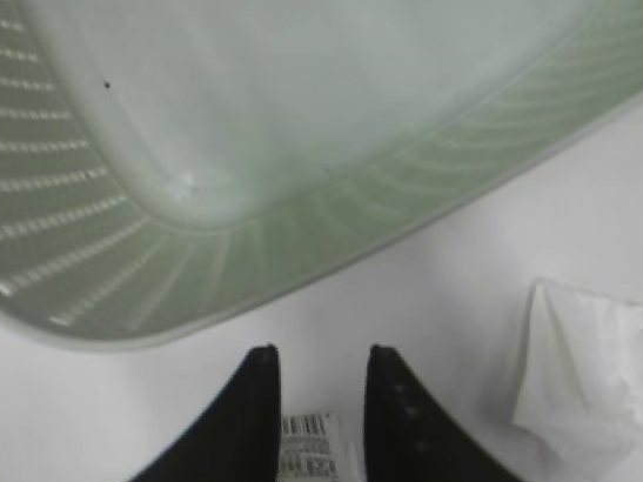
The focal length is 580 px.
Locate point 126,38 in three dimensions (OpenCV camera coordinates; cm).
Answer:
(-6.4, -6.6, 18.8)

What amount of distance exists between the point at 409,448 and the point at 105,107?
15.2 centimetres

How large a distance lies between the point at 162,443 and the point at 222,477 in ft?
0.444

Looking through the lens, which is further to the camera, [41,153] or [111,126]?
[111,126]

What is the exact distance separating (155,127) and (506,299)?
0.134 metres

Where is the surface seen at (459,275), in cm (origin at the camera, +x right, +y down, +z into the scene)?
(4.8, 1.2, 20.2)

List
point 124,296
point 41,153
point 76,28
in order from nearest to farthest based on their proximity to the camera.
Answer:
1. point 124,296
2. point 41,153
3. point 76,28

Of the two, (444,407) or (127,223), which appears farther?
(444,407)

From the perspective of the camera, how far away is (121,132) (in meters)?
0.189

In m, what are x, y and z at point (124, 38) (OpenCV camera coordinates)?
(-0.064, -0.066, 0.188)

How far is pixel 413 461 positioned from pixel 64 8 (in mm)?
176

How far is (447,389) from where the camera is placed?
0.204 meters

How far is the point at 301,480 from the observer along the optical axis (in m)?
0.143

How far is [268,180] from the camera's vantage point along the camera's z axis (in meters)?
0.194

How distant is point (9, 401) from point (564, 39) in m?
0.220

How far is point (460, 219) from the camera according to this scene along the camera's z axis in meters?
0.202

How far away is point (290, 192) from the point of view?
0.636ft

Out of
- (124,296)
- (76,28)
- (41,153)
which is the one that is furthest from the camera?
(76,28)

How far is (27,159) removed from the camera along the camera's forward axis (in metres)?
0.143

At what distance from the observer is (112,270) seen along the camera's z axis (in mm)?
135

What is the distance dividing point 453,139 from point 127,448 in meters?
0.148

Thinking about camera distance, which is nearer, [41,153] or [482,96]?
[41,153]

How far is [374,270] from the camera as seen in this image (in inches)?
7.87
